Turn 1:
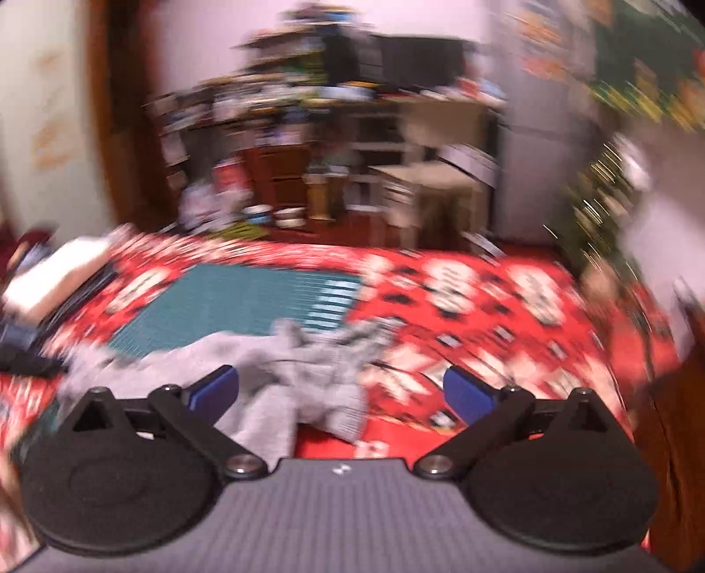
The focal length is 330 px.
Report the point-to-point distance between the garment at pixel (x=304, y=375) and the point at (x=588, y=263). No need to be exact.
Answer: approx. 142 cm
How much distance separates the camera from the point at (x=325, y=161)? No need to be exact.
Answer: approx. 171 cm
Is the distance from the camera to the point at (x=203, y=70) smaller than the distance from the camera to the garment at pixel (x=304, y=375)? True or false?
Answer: false
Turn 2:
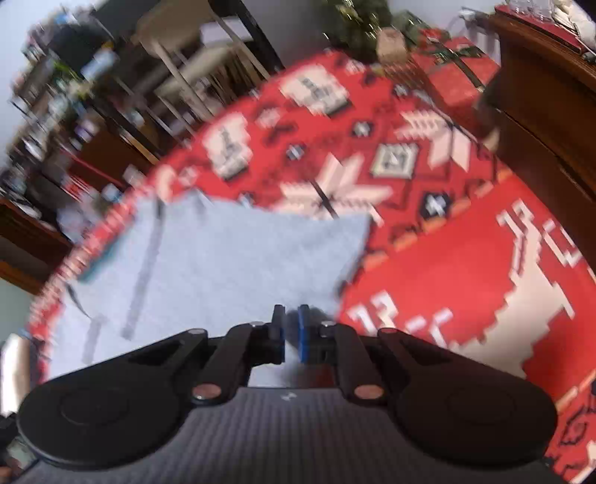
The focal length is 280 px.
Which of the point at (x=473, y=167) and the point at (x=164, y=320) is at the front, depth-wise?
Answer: the point at (x=473, y=167)
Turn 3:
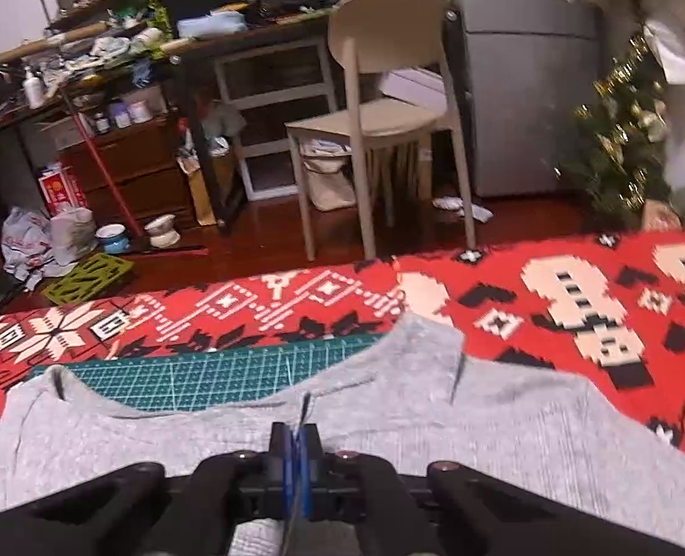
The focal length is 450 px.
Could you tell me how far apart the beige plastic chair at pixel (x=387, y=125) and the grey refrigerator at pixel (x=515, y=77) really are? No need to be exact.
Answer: approx. 65 cm
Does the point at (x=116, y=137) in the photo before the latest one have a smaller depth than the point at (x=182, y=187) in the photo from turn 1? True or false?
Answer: true
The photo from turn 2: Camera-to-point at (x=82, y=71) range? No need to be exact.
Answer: approx. 102 cm
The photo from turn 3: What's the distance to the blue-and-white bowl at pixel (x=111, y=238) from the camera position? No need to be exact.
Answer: approx. 169 cm
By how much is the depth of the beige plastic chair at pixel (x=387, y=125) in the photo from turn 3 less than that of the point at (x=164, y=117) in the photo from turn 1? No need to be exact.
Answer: 76 cm
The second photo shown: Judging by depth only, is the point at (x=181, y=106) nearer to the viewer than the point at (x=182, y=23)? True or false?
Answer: false
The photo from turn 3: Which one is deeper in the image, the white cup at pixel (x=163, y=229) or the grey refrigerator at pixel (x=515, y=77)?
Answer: the white cup
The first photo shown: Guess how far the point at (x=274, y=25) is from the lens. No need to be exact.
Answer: approx. 168 cm
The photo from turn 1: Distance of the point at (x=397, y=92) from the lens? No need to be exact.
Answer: approx. 169 cm
